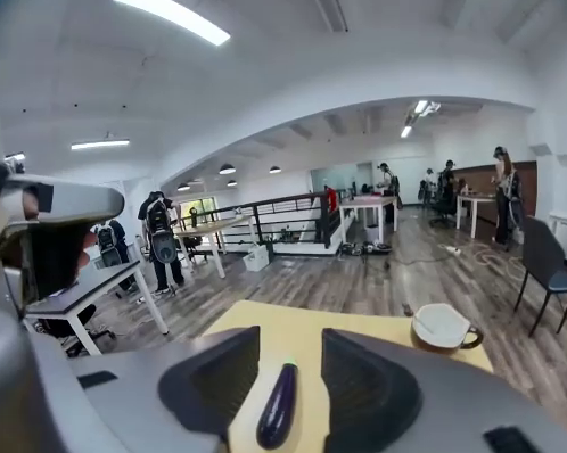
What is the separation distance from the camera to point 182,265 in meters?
3.75

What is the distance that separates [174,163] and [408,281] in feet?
18.41

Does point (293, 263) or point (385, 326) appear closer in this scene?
point (385, 326)

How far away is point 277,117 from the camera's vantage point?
106.65 inches

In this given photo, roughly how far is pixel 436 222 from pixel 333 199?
3241 mm

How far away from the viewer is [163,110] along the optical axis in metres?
3.59

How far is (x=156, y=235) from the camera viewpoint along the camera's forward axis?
7.403 feet

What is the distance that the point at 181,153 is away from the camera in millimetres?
4004

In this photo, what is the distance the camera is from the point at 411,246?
2494mm

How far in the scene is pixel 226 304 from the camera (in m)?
1.88

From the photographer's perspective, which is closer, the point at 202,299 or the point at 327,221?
the point at 202,299

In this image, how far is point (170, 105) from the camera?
11.457ft

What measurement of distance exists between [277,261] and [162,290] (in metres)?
2.04

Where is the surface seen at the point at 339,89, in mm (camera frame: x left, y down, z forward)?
(-805, -2074, 2164)

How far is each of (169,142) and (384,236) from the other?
597.6 cm

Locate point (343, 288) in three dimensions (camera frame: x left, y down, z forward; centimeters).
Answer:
(-66.2, 68.3, 175.5)

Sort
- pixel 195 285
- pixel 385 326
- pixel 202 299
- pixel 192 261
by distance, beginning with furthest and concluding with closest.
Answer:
pixel 192 261 > pixel 195 285 > pixel 202 299 > pixel 385 326

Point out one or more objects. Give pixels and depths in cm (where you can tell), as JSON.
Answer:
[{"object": "table", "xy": [370, 328], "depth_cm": 31.7}, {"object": "cup", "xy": [442, 326]}, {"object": "eggplant", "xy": [276, 404]}]
